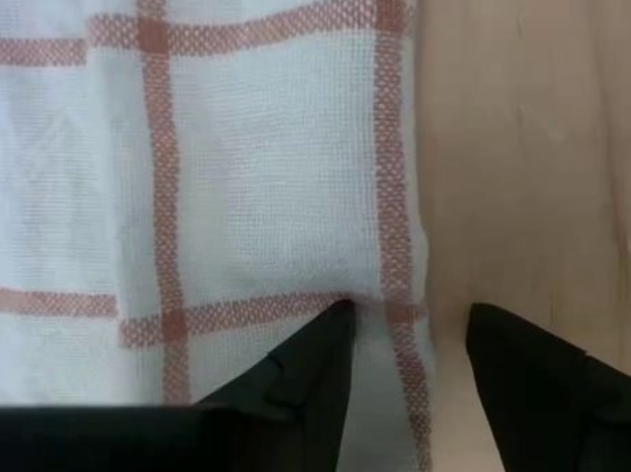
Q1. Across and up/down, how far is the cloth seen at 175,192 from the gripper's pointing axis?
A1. Left: 5.8 centimetres; up: 3.1 centimetres.

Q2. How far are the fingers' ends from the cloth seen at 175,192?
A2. 6.7 centimetres.

